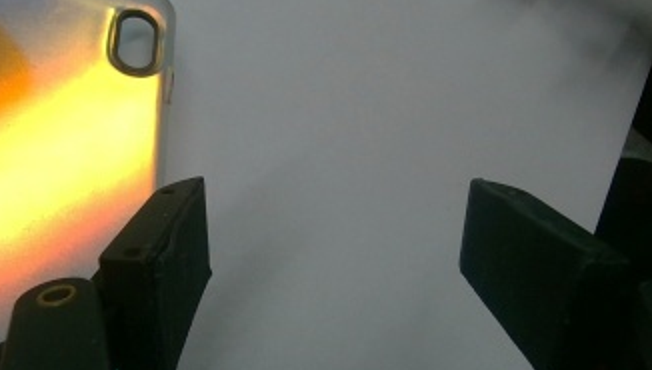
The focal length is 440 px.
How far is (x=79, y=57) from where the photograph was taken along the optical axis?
6.07 inches

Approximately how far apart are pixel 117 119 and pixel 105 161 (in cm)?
1.7

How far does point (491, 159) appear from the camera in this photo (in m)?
0.23

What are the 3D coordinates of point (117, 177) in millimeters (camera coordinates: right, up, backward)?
(-72, 3, -144)

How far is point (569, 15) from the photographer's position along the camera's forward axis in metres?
0.34

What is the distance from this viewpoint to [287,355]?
0.14 metres

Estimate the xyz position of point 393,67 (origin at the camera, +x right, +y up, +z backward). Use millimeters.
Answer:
(34, 61, -233)

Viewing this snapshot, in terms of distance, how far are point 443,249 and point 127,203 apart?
5.04 inches

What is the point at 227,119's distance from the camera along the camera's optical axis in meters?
0.18

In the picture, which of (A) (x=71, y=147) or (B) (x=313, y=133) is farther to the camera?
(B) (x=313, y=133)

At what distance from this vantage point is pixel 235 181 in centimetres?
16.4

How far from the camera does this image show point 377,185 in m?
0.19

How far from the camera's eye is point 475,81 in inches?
10.04

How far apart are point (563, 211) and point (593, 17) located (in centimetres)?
20.2

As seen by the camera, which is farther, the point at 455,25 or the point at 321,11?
the point at 455,25

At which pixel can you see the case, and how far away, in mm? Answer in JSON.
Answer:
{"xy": [9, 165], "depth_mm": 130}

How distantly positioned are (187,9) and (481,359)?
0.638 ft

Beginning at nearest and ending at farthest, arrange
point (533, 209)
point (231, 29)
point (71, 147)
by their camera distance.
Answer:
1. point (533, 209)
2. point (71, 147)
3. point (231, 29)
